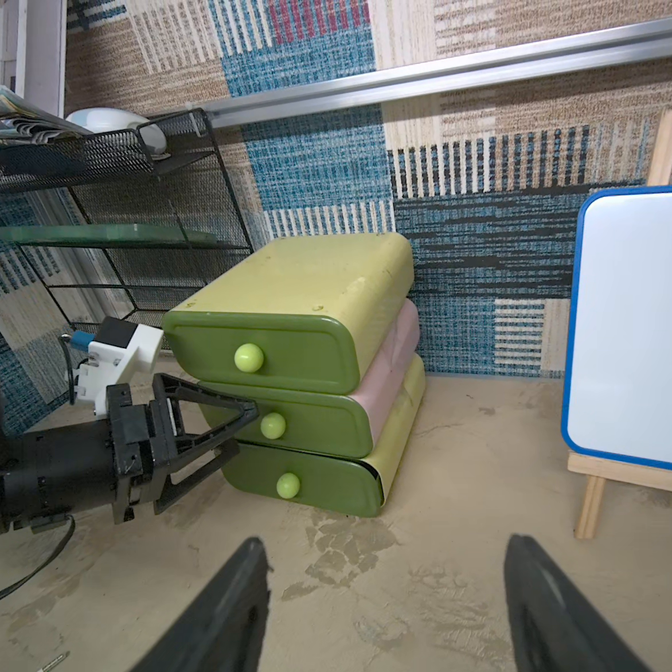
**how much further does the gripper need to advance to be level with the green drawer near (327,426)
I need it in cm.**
Estimated 23.9 centimetres.

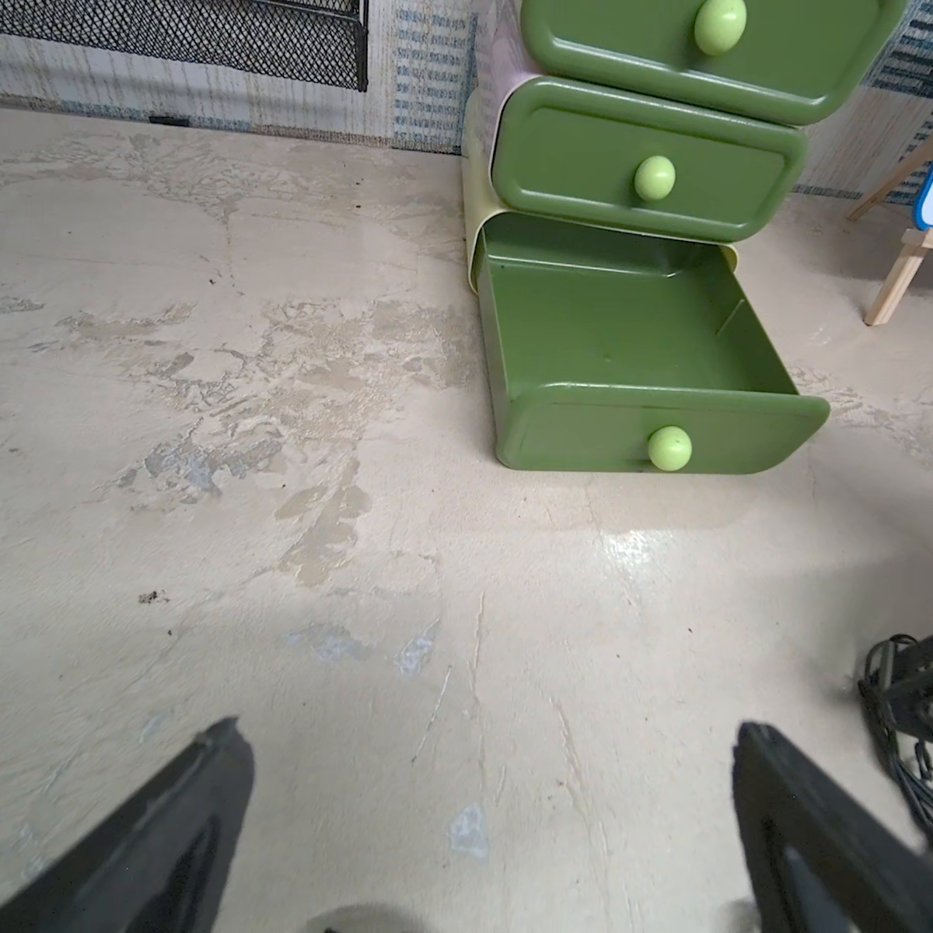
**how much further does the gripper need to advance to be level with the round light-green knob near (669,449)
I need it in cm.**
Estimated 19.8 centimetres.

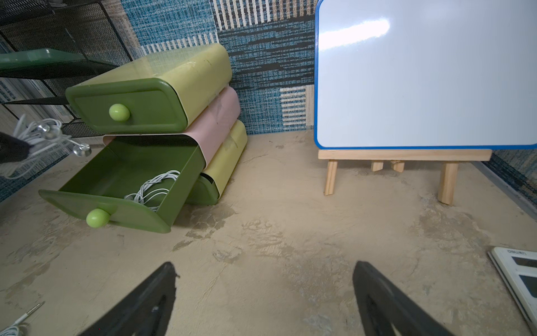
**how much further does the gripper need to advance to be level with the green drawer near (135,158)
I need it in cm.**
Estimated 29.1 centimetres.

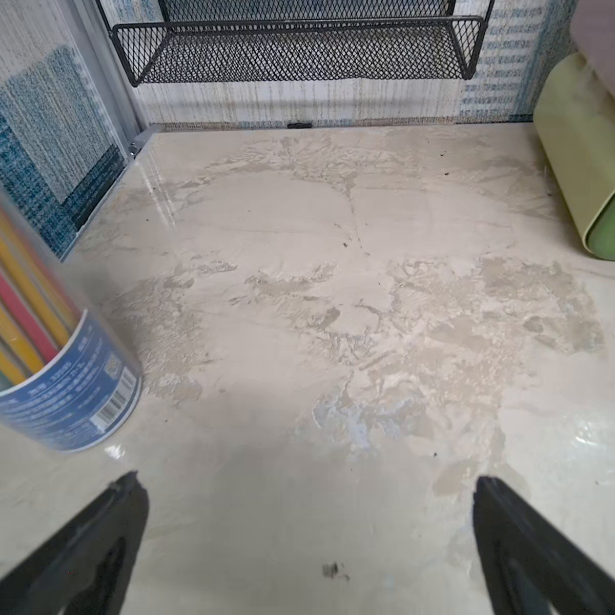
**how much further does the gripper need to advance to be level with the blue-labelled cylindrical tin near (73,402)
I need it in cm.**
Estimated 7.1 centimetres.

